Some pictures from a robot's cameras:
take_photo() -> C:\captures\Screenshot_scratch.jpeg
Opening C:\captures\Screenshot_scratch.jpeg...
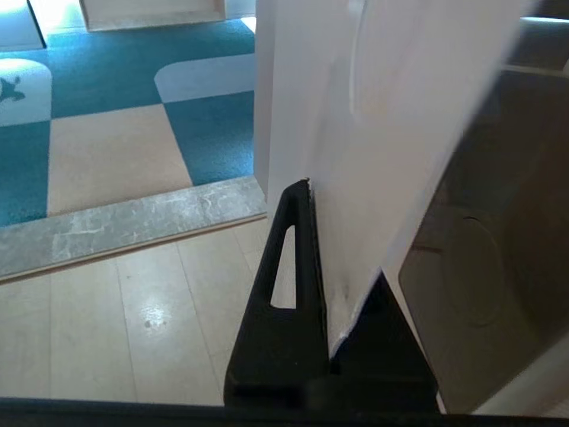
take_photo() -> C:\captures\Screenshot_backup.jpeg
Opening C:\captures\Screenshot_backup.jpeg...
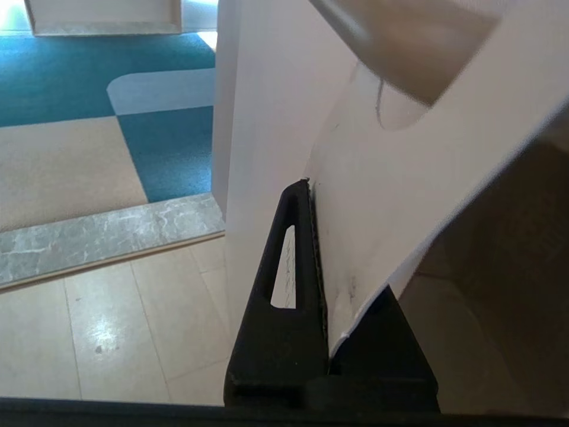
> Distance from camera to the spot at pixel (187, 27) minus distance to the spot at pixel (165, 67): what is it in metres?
Around 0.53 m.
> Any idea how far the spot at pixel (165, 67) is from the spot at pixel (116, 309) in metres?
Around 1.63 m.
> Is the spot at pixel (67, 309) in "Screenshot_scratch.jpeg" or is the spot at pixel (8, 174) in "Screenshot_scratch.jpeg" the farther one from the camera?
The spot at pixel (8, 174) in "Screenshot_scratch.jpeg".
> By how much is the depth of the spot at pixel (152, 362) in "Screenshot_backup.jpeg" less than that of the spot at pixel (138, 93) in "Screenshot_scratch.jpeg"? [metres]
0.92 m.
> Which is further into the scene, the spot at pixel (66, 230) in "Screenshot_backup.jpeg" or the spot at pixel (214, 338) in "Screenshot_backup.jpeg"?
The spot at pixel (66, 230) in "Screenshot_backup.jpeg".
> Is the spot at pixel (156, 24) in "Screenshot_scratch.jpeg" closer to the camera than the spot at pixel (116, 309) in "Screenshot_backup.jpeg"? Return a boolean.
False
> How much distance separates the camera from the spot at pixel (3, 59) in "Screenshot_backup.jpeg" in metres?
Around 2.03 m.
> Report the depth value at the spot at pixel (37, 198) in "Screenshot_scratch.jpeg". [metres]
Around 1.37 m.
